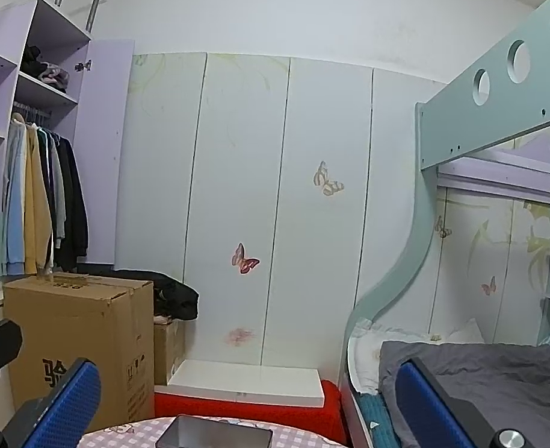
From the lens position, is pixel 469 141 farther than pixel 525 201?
No

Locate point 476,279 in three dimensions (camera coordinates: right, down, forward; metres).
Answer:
(0.987, 0.248, 1.613)

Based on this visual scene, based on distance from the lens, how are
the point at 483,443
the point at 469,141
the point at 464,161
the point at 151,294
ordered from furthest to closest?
the point at 464,161, the point at 151,294, the point at 469,141, the point at 483,443

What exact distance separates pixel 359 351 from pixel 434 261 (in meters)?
0.54

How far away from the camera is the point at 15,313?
3.093 ft

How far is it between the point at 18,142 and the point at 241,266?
1.07 meters

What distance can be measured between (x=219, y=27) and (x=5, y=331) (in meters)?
1.86

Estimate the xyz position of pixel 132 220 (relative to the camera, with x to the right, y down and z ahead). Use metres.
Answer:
(-0.659, -0.021, 1.650)

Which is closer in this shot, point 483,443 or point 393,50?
point 483,443

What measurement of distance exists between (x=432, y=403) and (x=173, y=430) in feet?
1.58

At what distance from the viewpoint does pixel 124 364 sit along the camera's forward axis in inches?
38.56

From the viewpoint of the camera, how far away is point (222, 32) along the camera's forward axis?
166.0cm

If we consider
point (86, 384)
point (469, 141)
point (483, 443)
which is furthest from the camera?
point (469, 141)

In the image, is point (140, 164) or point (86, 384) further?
point (140, 164)

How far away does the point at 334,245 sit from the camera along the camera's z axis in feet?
5.38

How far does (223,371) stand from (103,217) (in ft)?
2.90

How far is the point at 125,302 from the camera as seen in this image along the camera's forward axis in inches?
40.10

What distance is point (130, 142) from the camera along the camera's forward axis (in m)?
1.65

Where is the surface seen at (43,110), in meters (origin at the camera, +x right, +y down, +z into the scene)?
(-1.117, -0.586, 1.519)

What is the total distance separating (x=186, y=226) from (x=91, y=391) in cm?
158.9

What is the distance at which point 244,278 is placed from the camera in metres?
1.65

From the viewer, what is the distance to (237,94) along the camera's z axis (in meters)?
1.65

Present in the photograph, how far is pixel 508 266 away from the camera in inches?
63.17
